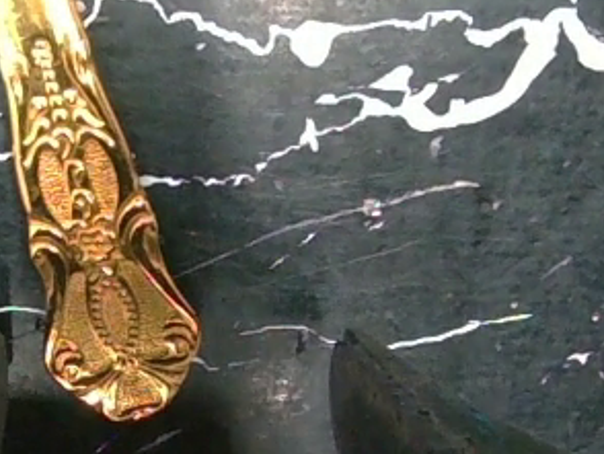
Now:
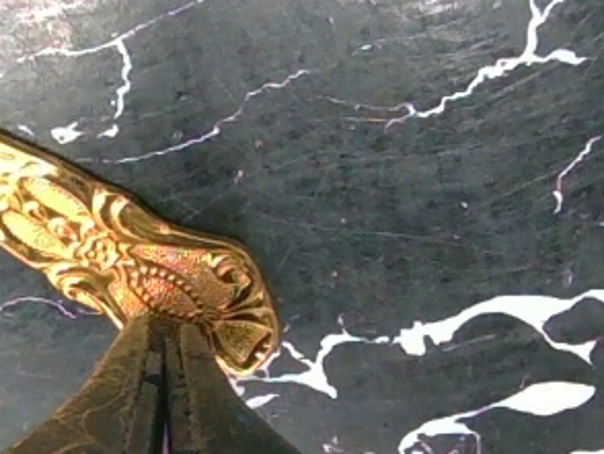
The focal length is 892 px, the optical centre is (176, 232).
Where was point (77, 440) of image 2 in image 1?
on the gripper
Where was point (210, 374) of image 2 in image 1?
on the gripper
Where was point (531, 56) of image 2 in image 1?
out of view
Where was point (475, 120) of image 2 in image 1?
out of view
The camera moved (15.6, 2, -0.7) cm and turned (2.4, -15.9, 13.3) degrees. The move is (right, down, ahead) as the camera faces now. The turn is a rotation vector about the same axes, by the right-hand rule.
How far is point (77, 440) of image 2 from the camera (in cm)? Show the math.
Match in image 1: it moves with the camera, so can't triangulate
Depth by eye ≈ 9.3 cm
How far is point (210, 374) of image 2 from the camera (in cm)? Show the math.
Match in image 1: it moves with the camera, so can't triangulate
Depth by eye ≈ 11.6 cm
